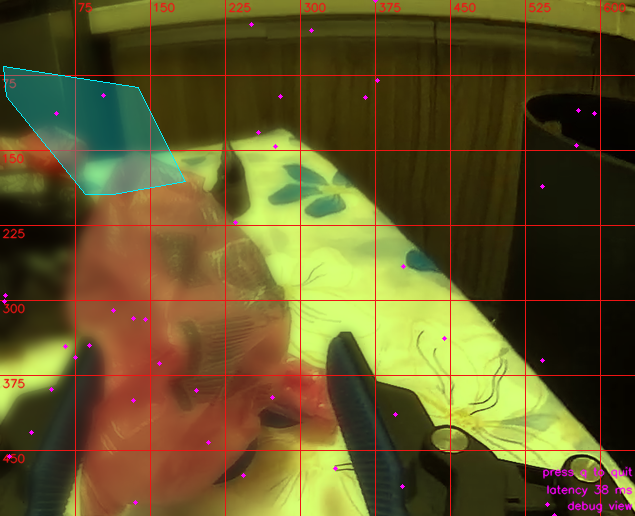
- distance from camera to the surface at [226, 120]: 88.8 cm
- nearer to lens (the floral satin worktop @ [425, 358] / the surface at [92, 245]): the surface at [92, 245]
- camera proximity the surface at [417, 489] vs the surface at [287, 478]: the surface at [417, 489]
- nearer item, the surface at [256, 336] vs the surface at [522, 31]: the surface at [256, 336]
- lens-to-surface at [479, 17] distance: 71.3 cm
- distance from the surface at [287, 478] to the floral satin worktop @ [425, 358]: 9.1 cm
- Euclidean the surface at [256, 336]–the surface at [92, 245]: 6.7 cm
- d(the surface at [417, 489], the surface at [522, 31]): 84.4 cm
